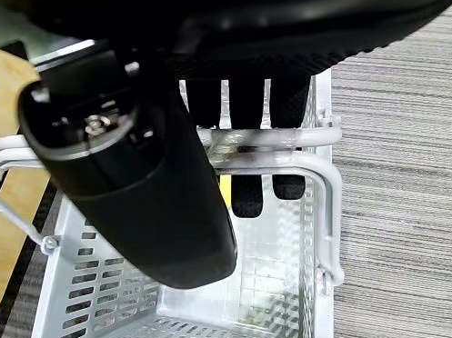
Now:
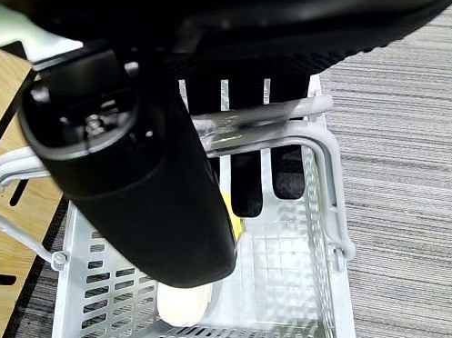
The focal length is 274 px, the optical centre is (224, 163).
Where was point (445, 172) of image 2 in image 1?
[445, 177]
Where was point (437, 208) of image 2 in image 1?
[436, 217]
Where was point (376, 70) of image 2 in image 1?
[375, 65]
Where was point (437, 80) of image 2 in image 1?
[440, 76]
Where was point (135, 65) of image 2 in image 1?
on the gripper
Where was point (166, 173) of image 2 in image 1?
on the gripper
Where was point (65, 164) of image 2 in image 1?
on the gripper
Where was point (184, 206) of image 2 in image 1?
on the gripper
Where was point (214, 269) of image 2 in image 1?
on the gripper
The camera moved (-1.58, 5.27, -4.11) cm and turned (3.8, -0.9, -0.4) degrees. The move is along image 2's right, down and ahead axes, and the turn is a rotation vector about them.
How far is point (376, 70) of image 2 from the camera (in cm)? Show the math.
In image 1: (375, 65)
Lens distortion: small
With the camera's turn undone = (375, 65) rotated by (-3.8, 0.9, 0.4) degrees = (378, 85)
Shift in y = 85 - 70 = 15 px
Pixels from centre = 85 - 163 = -78 px
Depth = (focal length * move down - pixels from centre * move ahead) / shift = (274 * 5.27 - (-78) * (-4.11)) / 15 = (1443.98 - 320.58) / 15 = 1123.4 / 15 = 74.9 cm
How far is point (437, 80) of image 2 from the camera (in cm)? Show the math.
In image 1: (440, 76)
Lens distortion: small
With the camera's turn undone = (440, 76) rotated by (-3.8, 0.9, 0.4) degrees = (444, 96)
Shift in y = 96 - 80 = 16 px
Pixels from centre = 96 - 163 = -67 px
Depth = (focal length * move down - pixels from centre * move ahead) / shift = (274 * 5.27 - (-67) * (-4.11)) / 16 = (1443.98 - 275.37) / 16 = 1168.61 / 16 = 73.0 cm
